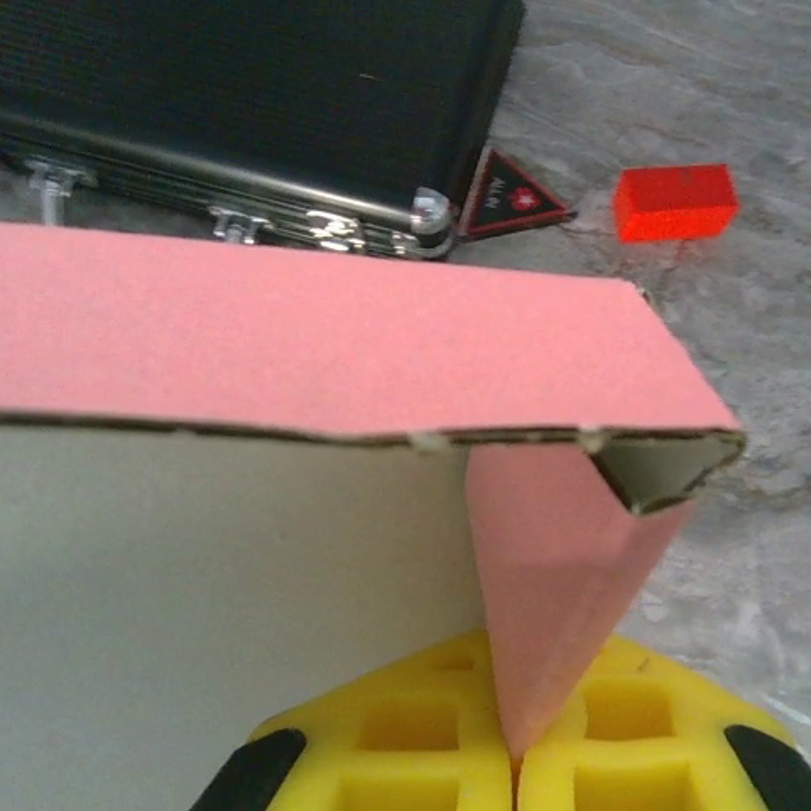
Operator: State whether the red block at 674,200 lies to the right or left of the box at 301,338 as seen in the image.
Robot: right
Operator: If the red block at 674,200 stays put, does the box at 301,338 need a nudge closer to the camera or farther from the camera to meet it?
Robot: farther
